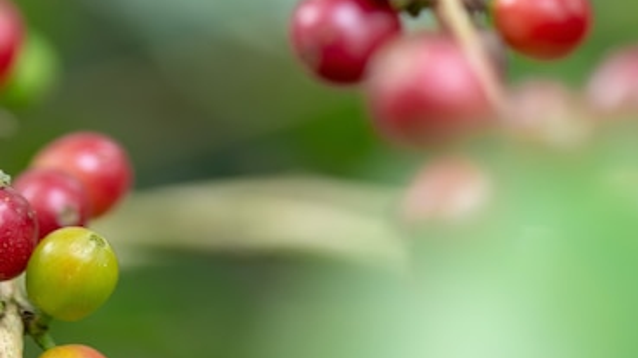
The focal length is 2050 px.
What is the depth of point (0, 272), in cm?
22.5
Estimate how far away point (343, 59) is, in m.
0.245
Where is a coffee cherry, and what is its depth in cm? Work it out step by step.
Location: (426, 90)
Edges: (369, 64), (491, 120)
Apparent size = sqrt((491 - 369)^2 + (120 - 64)^2) = 134 px
Actual size: about 1.4 cm
Depth = focal length * actual size / apparent size = 2050 * 1.4 / 134 = 21.4 cm
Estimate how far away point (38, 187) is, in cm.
24.8
